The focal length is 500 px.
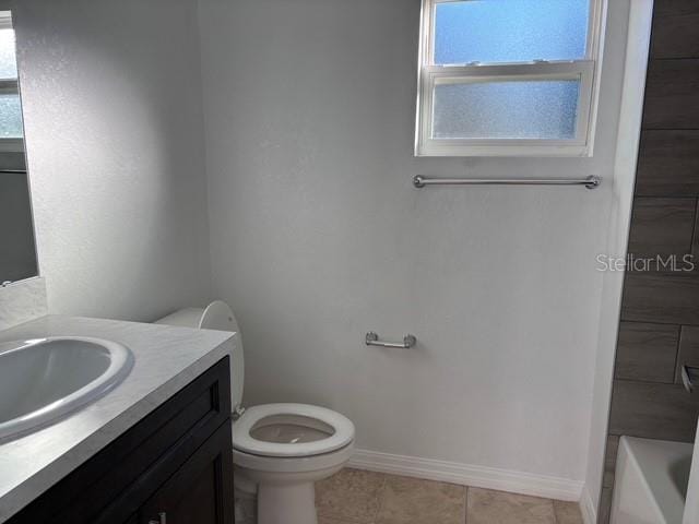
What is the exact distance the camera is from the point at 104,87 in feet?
5.28

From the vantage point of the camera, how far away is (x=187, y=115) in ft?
6.70

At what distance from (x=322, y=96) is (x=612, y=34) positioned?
42.4 inches

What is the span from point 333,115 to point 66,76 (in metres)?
0.95

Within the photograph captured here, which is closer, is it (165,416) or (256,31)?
(165,416)

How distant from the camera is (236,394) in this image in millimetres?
1899

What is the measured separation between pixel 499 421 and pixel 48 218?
1831 mm

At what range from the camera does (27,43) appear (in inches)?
52.3

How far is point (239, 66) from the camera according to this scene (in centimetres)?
207

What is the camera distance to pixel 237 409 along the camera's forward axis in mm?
1891

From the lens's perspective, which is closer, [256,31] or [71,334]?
[71,334]

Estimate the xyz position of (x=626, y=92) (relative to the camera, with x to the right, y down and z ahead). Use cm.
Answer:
(96, -59, 174)

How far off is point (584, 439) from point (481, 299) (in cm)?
72

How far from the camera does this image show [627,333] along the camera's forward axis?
1.71 meters

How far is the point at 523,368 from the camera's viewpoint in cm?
206

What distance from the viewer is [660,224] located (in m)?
1.64

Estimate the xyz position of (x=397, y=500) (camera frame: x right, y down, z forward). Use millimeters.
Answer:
(199, 1000, 2098)

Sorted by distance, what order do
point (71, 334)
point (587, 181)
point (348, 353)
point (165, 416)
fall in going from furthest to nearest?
point (348, 353)
point (587, 181)
point (71, 334)
point (165, 416)

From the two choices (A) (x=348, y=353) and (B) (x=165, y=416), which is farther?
(A) (x=348, y=353)

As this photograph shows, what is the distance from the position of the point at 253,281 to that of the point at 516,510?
1457 millimetres

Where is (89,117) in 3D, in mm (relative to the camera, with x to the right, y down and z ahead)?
(-809, -450, 1555)

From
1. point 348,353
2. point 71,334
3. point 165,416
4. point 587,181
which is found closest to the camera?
point 165,416

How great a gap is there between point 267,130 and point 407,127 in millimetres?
590
